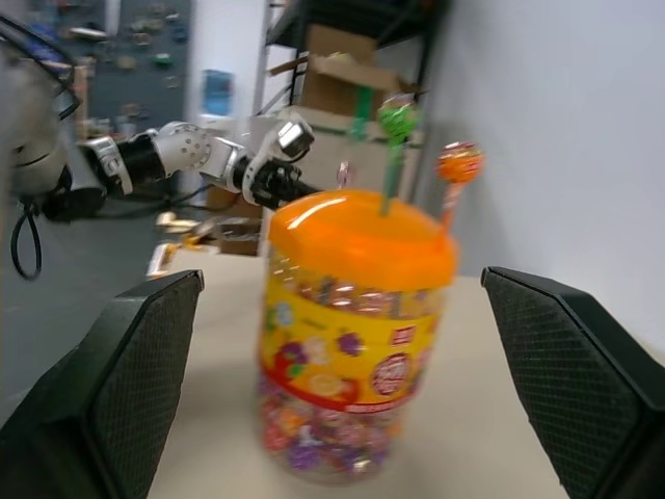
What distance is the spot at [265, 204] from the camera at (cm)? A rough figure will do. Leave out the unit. 51
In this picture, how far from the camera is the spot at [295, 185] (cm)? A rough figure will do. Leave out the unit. 50
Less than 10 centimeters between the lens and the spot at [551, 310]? Yes
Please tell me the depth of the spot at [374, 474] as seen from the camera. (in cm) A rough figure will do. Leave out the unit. 34
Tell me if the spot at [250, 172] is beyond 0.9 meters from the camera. No
